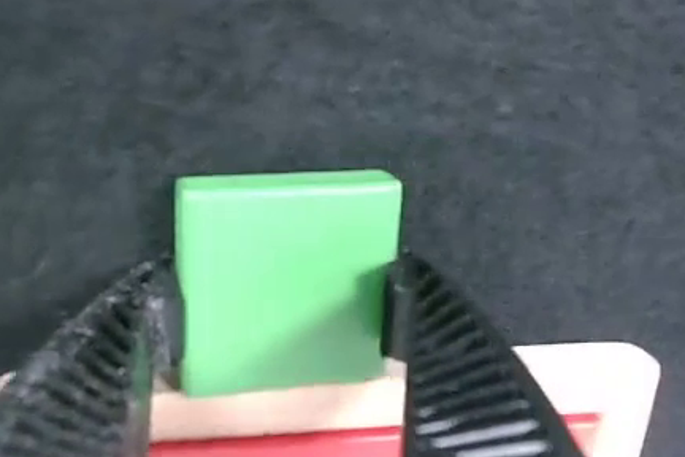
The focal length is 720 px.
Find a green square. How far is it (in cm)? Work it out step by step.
Position in the image: (284, 262)
Opposite edges: (286, 174), (294, 386)
Apparent span = sqrt((294 - 286)**2 + (386 - 174)**2) = 212 px
Real span ~ 3.7 cm
Distance = focal length * real span / apparent span = 720 * 3.7 / 212 = 12.6 cm
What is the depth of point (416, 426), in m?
0.090
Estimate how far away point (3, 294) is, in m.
0.119
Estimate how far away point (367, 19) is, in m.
0.119
